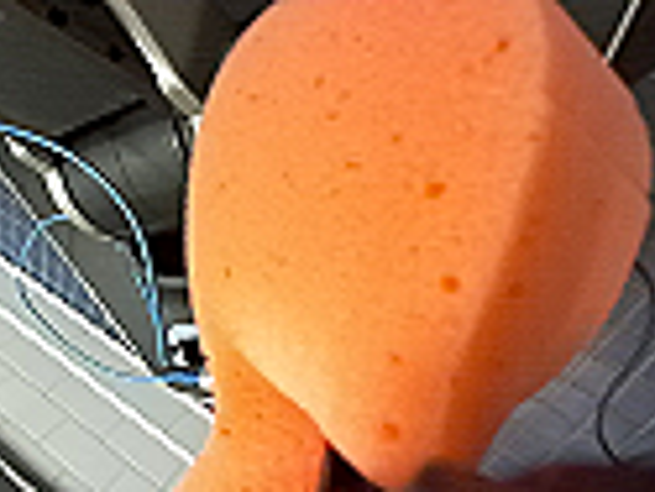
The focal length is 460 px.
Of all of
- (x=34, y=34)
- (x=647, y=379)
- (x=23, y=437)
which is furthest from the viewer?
(x=23, y=437)

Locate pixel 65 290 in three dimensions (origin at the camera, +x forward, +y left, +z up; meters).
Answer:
(1.057, 0.633, -0.108)

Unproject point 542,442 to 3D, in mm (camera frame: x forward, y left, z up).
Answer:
(715, -324, -298)

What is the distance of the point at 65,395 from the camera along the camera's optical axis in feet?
3.152

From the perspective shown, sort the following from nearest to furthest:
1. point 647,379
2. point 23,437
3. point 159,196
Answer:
point 159,196, point 647,379, point 23,437

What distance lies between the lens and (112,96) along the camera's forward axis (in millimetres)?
255

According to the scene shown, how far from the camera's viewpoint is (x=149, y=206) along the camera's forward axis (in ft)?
1.035

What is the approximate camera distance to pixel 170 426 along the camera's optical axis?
97.9 centimetres

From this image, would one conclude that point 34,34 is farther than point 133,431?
No

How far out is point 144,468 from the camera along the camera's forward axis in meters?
0.920

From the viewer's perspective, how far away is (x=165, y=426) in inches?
38.43

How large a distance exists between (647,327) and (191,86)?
0.613m

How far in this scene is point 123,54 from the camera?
0.235 metres

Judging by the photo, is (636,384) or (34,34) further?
(636,384)

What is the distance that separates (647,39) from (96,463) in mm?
1069

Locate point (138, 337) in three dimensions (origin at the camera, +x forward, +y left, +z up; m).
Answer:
(0.480, 0.204, -0.099)

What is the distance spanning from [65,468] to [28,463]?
0.230 feet

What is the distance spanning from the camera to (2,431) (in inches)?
34.46

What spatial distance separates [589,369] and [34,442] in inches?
39.80

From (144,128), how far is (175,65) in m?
0.055

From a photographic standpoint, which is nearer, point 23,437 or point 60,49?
point 60,49

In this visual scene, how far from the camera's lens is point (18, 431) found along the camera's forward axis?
88.6 centimetres

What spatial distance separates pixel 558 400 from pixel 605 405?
0.185 ft
